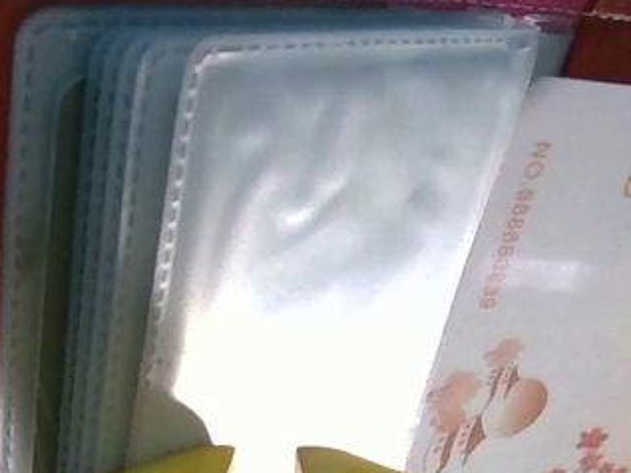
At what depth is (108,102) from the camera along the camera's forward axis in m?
0.064

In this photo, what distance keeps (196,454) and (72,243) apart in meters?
0.028

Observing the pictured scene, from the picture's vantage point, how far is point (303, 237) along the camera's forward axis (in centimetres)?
8.4

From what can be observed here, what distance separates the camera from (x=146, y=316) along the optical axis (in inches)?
2.90

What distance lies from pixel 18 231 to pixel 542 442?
0.108m

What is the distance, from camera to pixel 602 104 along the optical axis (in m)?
0.109

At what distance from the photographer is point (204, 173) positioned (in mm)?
70

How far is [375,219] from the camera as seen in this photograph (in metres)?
0.091

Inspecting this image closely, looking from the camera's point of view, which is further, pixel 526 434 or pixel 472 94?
pixel 526 434

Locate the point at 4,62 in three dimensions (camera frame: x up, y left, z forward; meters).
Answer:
(0.014, 0.026, 0.061)

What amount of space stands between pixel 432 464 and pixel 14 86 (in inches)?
3.88

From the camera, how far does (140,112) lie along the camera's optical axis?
63 millimetres

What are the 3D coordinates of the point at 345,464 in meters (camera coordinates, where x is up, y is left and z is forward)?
(-0.024, -0.003, 0.084)

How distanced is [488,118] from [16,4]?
0.194 ft

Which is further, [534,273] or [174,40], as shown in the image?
[534,273]

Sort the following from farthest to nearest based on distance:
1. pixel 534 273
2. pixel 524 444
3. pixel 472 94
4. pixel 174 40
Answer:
pixel 524 444 → pixel 534 273 → pixel 472 94 → pixel 174 40

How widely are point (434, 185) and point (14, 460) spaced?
0.057 metres

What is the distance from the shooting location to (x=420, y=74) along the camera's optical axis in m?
0.085

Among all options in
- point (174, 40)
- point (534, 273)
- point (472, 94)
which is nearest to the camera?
point (174, 40)

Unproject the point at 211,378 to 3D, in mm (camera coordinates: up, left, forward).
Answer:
(-15, 11, 84)

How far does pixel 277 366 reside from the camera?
0.091 meters

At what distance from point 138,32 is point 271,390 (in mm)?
47

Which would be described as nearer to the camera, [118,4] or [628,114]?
[118,4]
